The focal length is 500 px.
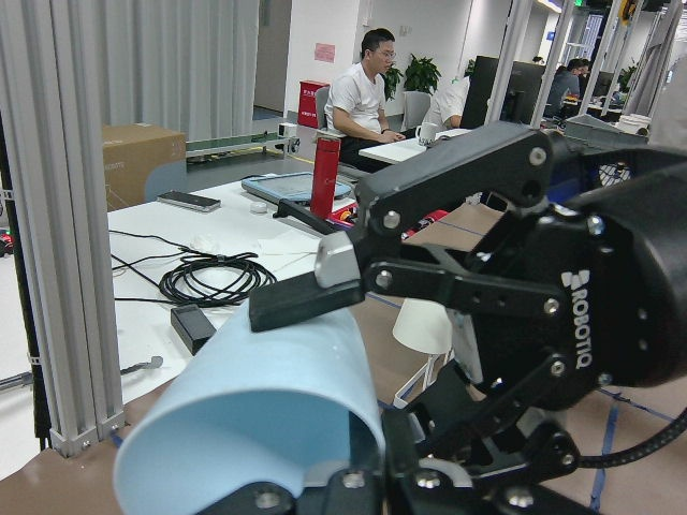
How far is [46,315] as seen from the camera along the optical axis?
41.3cm

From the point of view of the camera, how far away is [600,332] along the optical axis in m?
0.178

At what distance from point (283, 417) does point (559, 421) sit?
4.35 inches

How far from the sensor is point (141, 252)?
1.070m

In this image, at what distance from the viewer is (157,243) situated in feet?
3.685

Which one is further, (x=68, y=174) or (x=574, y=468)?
(x=68, y=174)

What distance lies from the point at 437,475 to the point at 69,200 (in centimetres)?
37.9

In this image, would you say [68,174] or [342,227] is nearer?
[68,174]

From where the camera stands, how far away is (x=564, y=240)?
164 mm

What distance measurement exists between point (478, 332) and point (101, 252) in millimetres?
370

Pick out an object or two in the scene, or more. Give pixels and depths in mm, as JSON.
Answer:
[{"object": "cup", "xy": [258, 420], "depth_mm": 186}]

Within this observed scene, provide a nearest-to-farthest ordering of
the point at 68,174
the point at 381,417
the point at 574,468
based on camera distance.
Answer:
1. the point at 381,417
2. the point at 574,468
3. the point at 68,174

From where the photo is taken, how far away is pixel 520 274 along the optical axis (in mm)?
167

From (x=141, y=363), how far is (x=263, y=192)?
77.6 cm

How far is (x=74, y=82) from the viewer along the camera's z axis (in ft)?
1.205

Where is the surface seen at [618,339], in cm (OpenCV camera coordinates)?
(9.6, 2.8, 17.5)

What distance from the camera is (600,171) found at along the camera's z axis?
0.762 ft

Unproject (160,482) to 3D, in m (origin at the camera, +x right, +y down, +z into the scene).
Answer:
(-0.058, 0.070, 0.156)
